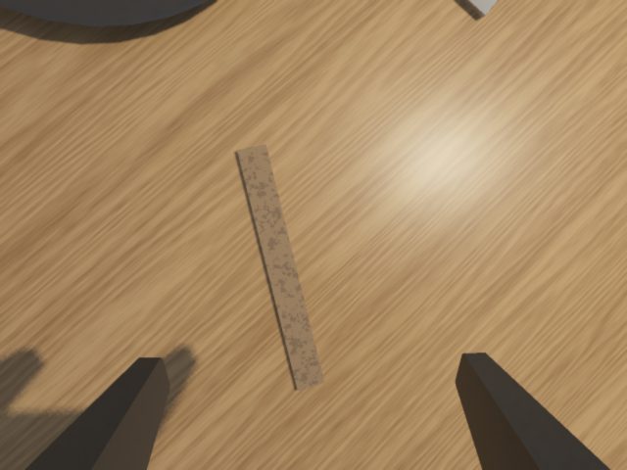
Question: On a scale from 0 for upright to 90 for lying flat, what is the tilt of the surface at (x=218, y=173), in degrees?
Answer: ~90°

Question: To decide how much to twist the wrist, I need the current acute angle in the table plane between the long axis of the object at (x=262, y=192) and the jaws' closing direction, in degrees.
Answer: ~77°

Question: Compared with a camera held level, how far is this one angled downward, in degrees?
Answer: ~80°

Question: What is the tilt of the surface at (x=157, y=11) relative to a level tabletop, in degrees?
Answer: ~15°

